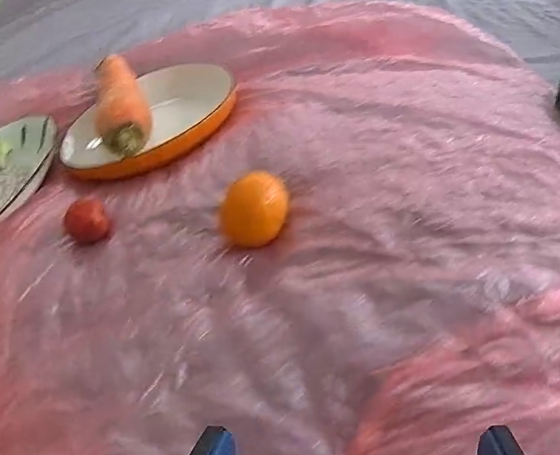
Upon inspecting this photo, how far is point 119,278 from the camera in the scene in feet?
0.881

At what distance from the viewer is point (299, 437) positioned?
18.2cm

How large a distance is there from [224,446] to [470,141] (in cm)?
27.6

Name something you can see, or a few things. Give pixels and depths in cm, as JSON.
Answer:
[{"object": "pink plastic sheet", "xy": [351, 232], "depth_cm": 25.7}, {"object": "small red fruit", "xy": [86, 221], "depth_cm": 28.8}, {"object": "orange-rimmed dish", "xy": [196, 114], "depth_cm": 38.4}, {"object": "carrot", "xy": [120, 103], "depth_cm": 35.1}, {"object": "metal plate", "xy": [18, 165], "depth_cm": 42.5}]

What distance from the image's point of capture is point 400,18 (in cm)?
43.1

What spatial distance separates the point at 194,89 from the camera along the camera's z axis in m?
0.419

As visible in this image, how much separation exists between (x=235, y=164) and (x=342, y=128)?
8.2 cm

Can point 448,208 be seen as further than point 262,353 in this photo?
Yes

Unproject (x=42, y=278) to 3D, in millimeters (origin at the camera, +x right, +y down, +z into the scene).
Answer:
(-161, 27, 275)

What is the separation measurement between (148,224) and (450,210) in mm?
192

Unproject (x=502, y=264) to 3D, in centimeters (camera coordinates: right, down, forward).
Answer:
(11.9, 1.7, 22.3)

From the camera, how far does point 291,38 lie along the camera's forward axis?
0.441 m

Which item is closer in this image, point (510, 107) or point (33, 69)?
point (510, 107)

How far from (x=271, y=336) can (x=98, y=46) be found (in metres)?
0.553

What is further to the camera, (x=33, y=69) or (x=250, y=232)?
(x=33, y=69)

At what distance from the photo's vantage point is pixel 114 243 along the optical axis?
290 mm

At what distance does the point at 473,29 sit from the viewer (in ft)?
1.414

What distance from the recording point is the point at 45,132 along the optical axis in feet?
1.381
